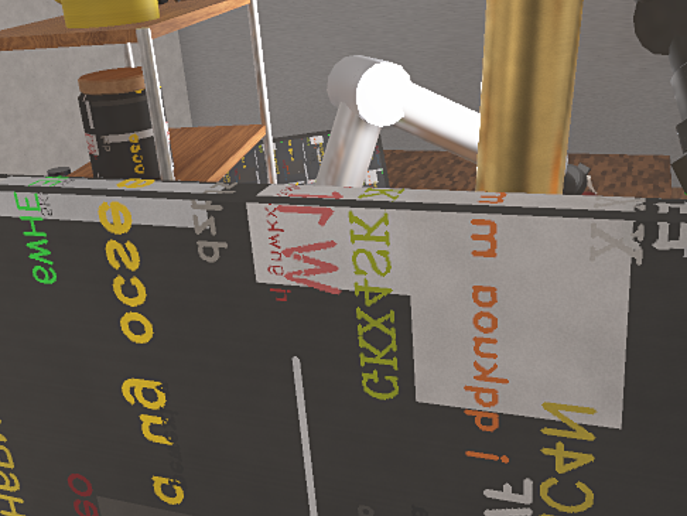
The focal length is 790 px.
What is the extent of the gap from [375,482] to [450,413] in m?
0.045

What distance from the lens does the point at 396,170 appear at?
200.0 cm

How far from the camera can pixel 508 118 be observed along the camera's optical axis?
646 mm

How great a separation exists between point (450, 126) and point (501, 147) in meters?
0.483

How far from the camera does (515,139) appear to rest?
65.1cm

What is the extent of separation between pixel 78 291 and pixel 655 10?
68.9cm

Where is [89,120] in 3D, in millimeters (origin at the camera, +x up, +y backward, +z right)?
(139, -798, -258)

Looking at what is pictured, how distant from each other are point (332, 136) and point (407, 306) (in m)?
0.904

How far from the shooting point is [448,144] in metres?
1.152

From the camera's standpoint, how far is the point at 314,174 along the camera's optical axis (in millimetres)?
1559

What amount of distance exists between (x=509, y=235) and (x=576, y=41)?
0.451m

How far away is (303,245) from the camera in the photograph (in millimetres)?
260

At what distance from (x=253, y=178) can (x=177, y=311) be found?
125.9 centimetres

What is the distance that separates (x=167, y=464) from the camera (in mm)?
324

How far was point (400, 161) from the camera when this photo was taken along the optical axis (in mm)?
2067

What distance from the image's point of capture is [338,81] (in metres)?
1.130

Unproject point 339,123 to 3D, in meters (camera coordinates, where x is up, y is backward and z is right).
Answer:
(0.193, -1.129, -0.005)

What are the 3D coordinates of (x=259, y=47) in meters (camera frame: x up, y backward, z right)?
(0.269, -1.003, -0.108)
